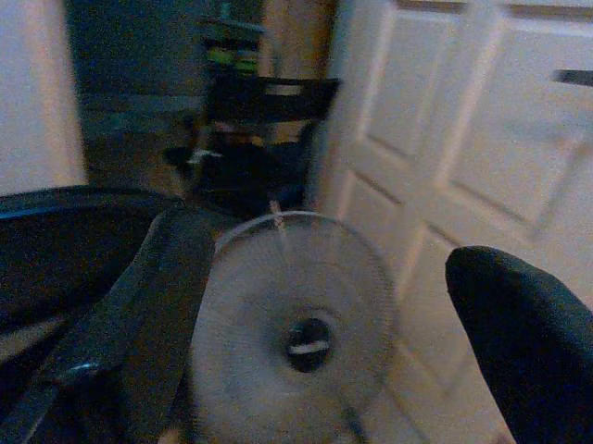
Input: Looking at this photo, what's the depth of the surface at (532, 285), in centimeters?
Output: 7.6
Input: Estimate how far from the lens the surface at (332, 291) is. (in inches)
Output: 26.3
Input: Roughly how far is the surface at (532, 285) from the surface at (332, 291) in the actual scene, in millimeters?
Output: 601
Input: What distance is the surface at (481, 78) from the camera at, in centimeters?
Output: 66.5
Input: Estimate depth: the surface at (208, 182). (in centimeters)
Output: 98.9
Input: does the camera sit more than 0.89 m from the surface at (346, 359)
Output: Nope
